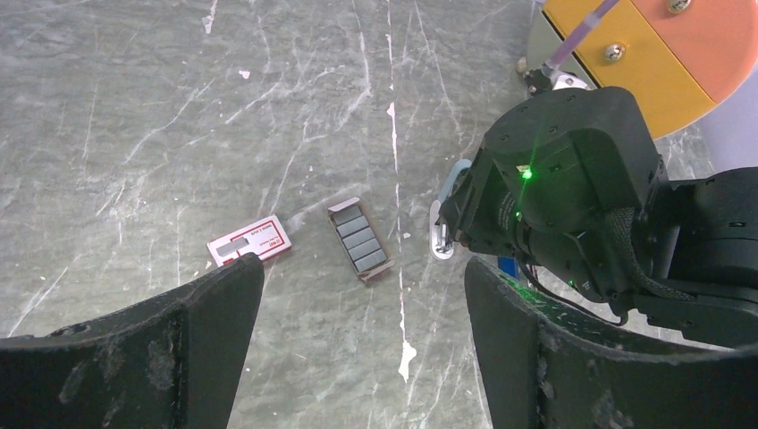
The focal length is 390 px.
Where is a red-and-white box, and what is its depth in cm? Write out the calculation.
Position in the image: (261, 239)
Opposite edges: (215, 260), (283, 231)
Span in pixels = sqrt((283 - 215)^2 + (260 - 231)^2) = 74 px
Real span ≈ 6.6 cm
Distance = focal length * real span / span in pixels = 390 * 6.6 / 74 = 34.8 cm
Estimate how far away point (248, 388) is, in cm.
33.5
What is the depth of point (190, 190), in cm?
37.6
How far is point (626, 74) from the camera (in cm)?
45.5
